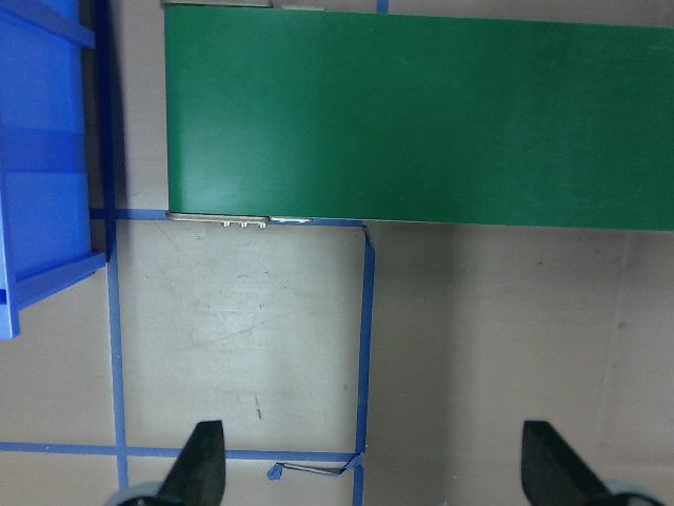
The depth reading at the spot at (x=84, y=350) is 19 in.
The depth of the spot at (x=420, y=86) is 14 in.
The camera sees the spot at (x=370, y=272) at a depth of 18 in.
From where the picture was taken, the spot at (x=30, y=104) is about 14 in away.
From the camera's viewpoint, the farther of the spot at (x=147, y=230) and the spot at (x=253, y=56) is the spot at (x=147, y=230).
